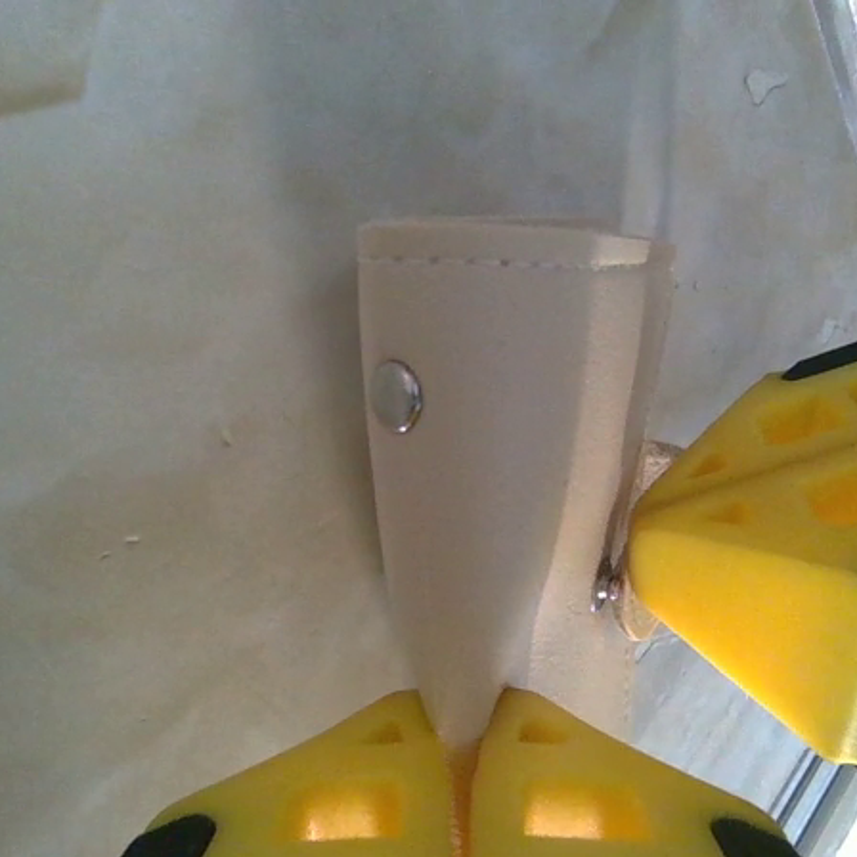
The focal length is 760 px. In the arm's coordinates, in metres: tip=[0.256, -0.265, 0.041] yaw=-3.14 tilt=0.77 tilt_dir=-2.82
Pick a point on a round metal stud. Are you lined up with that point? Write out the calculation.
Round metal stud: pixel (396, 400)
Where the gripper would land if lowered vertically: (336, 659)
Offset right in the image ~ -0.006 m, after correcting for the viewing angle (in raw pixels, the point is right of the landing spot)
Offset up in the image ~ 0.043 m
Image right, in the arm's axes = (cos(yaw), sin(yaw)) = (cos(-3.14), sin(-3.14)) = (-1.000, -0.002)
Image up, in the arm's axes = (-sin(yaw), cos(yaw)) = (0.002, -1.000)
Move = offset right * image right + offset up * image up = -0.006 * (-1.000, -0.002) + 0.043 * (0.002, -1.000) = (0.006, -0.043) m
New position = tip + move = (0.256, -0.265) + (0.006, -0.043) = (0.262, -0.308) m
Distance to move = sqrt(0.006**2 + (-0.043)**2) = 0.043 m
Lined up (within 0.02 m)? 0.043 >= 0.02, so no
